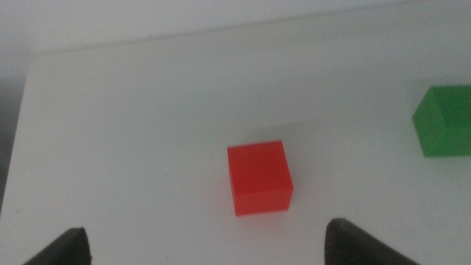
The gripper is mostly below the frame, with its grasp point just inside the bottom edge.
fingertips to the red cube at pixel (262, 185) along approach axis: 20.0 cm
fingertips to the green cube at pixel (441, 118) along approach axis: 24.2 cm
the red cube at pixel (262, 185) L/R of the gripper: right
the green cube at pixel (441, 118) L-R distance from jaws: right 21.9 cm
